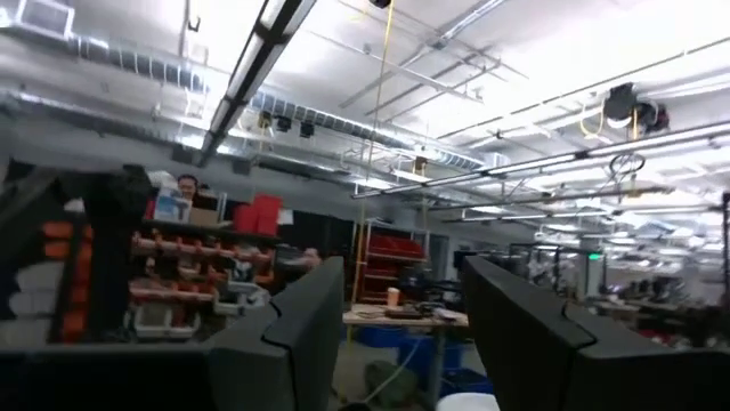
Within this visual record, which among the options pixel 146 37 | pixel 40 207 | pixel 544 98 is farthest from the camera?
pixel 544 98

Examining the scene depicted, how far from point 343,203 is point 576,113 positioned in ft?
9.950

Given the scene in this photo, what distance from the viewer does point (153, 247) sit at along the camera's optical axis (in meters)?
1.933

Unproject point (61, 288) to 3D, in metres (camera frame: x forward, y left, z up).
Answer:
(2.129, 1.786, -0.474)

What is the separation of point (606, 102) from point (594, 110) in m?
0.168

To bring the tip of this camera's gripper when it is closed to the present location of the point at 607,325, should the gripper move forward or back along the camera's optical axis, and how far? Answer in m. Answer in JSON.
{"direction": "back", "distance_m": 0.045}

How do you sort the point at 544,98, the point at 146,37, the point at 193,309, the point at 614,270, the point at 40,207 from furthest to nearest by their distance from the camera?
the point at 614,270 > the point at 544,98 > the point at 146,37 > the point at 193,309 > the point at 40,207

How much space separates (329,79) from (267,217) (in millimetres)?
1902

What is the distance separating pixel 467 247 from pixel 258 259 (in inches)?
152.44

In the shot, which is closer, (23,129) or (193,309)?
(193,309)

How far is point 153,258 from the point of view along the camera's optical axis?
195.5cm

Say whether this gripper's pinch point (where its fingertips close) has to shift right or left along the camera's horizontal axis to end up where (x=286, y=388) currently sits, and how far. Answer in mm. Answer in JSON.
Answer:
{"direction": "left", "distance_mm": 23}

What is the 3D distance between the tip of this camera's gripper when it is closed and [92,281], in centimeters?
58.1

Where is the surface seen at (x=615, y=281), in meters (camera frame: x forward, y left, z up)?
(5.056, -3.446, -1.029)

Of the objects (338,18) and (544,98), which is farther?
(544,98)

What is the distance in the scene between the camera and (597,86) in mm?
3345

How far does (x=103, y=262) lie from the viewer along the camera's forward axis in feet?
1.701

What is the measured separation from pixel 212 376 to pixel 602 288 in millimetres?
6193

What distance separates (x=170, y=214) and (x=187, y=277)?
0.370 meters

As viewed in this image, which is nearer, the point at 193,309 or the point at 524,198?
the point at 193,309

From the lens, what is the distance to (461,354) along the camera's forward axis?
3.355 m

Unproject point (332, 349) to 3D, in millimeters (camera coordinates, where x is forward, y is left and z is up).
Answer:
(88, 8, -34)

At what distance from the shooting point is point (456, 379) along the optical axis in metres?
3.120

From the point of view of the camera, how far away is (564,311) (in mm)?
70

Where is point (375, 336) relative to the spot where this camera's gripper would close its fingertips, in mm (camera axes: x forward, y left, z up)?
(3770, -87, -1341)

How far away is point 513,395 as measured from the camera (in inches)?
3.00

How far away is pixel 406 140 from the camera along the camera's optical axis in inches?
177.05
